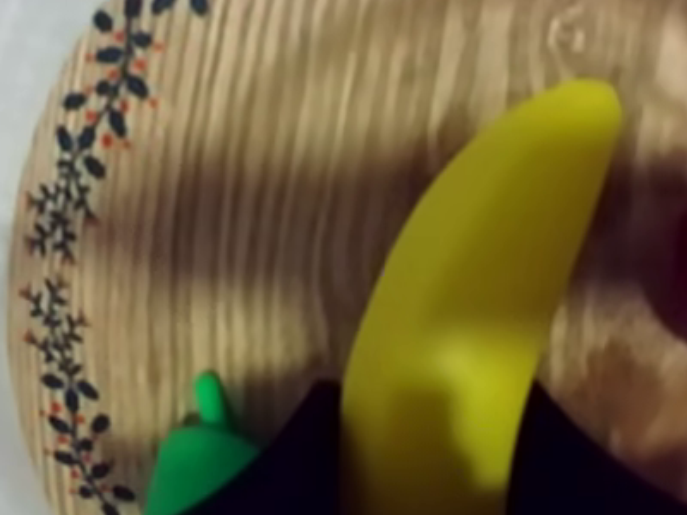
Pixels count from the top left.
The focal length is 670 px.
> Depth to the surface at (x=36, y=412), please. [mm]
196
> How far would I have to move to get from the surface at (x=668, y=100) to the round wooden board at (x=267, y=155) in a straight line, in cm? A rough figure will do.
11
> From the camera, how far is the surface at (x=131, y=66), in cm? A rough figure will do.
17
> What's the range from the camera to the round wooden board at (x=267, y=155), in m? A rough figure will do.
0.18
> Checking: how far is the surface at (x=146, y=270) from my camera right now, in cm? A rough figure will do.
19
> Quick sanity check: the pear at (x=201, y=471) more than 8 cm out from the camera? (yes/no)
yes
